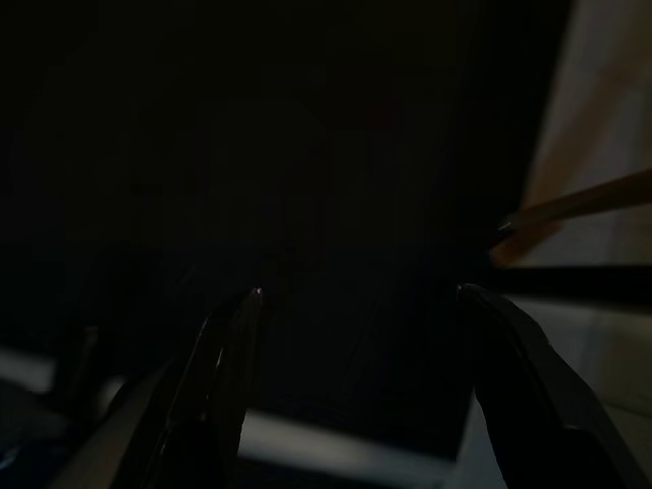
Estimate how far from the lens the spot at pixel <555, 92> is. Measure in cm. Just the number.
81

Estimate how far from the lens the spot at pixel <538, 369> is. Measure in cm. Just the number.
7

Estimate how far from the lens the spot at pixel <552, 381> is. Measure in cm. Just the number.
7

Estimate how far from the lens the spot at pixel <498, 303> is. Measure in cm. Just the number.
9

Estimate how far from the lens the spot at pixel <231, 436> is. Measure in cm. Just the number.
8

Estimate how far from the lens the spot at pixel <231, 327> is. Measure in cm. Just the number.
9

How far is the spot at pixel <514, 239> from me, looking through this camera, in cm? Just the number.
74

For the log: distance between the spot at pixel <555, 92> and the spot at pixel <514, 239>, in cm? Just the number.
32

